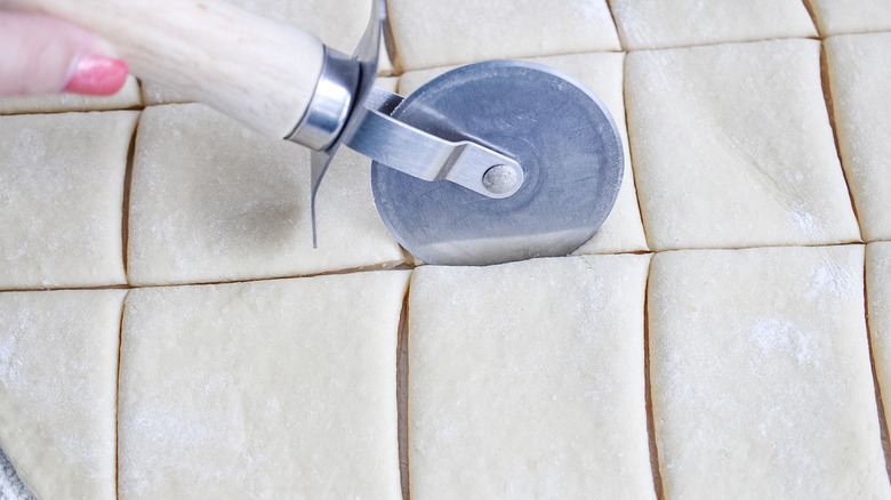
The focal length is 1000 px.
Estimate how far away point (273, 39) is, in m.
0.215
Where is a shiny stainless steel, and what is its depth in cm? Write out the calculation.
Position in the image: (520, 134)
Edges: (380, 216), (613, 122)
Size in pixels = sqrt((613 - 380)^2 + (216 - 122)^2) = 251 px
Actual size: about 6.7 cm
Distance = focal length * actual size / size in pixels = 1000 * 6.7 / 251 = 26.7 cm
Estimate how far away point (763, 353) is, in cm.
28.0
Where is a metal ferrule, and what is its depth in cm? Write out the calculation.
Position in the image: (328, 103)
Edges: (310, 147), (347, 56)
Size in pixels = sqrt((347 - 310)^2 + (147 - 56)^2) = 98 px
Actual size: about 2.2 cm
Distance = focal length * actual size / size in pixels = 1000 * 2.2 / 98 = 22.4 cm
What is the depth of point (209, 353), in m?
0.290
